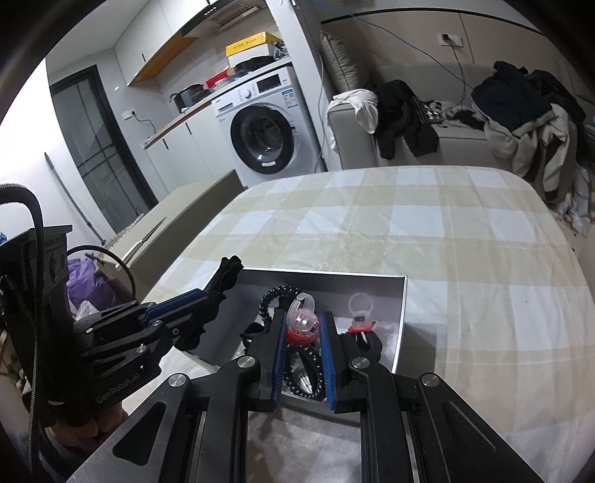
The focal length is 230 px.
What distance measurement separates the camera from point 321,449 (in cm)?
12.8

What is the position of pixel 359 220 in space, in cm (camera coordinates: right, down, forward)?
(8.1, -5.4, 32.5)

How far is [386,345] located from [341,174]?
0.39 metres

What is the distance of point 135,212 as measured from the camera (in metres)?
1.83

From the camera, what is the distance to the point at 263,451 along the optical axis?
5.28 inches

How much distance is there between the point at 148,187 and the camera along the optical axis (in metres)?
1.90

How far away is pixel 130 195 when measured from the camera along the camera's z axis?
1.74m

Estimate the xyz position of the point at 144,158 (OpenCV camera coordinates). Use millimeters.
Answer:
(-1650, -1021, 1770)

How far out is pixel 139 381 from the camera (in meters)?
0.09

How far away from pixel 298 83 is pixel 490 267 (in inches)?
50.83

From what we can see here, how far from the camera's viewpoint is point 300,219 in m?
0.38

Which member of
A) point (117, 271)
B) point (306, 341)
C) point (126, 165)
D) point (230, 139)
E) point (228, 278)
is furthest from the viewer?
point (126, 165)

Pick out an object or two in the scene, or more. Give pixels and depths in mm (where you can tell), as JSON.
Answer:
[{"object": "red toy ring", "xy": [302, 327]}, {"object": "long black hair clip", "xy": [229, 273], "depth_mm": 185}, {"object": "open grey box", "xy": [399, 312]}]

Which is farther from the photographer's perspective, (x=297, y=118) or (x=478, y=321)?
(x=297, y=118)

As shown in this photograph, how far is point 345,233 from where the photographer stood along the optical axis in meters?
0.31

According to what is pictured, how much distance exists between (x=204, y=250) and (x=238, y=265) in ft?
0.84

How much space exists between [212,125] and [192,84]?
36.27 inches

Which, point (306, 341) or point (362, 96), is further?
point (362, 96)
